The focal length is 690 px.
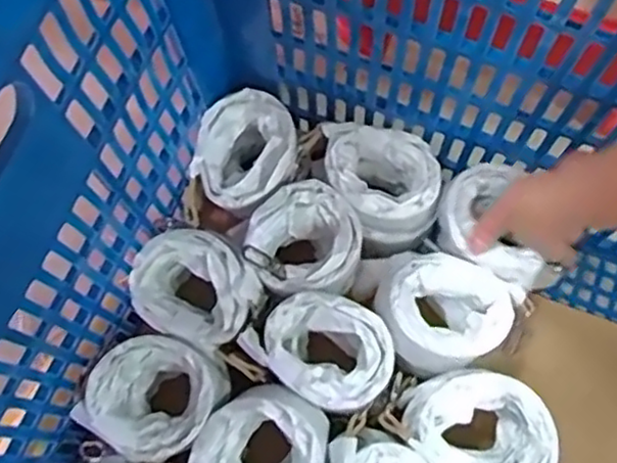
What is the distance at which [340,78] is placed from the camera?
22.27 inches

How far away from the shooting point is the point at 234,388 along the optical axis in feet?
1.904

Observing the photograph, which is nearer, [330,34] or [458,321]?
[330,34]

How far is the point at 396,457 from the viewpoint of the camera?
0.530m

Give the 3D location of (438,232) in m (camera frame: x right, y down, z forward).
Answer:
(0.123, 0.001, 0.649)

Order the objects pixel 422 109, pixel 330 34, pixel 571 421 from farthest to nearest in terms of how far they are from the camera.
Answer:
pixel 571 421 > pixel 422 109 > pixel 330 34

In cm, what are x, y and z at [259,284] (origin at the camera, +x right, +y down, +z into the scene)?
(-4.1, 4.4, 58.5)

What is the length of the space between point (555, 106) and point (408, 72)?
110 millimetres

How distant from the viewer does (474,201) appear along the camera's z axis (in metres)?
0.576

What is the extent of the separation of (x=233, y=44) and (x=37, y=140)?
26.8cm

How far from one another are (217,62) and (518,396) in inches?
14.59

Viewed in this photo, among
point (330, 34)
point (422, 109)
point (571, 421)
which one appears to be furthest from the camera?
point (571, 421)

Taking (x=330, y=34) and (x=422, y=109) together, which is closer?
(x=330, y=34)

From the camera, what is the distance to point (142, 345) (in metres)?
0.550

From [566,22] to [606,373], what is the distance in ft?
1.257

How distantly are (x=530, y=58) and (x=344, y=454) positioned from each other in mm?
318

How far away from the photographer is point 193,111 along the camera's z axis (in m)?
0.595

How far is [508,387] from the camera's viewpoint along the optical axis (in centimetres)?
53.3

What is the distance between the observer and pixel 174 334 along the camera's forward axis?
571 mm

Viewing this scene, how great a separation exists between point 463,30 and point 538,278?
0.762ft

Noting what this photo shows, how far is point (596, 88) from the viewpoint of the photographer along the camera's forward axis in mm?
441

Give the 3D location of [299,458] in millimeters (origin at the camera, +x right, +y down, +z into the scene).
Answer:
(-6, 170, 529)
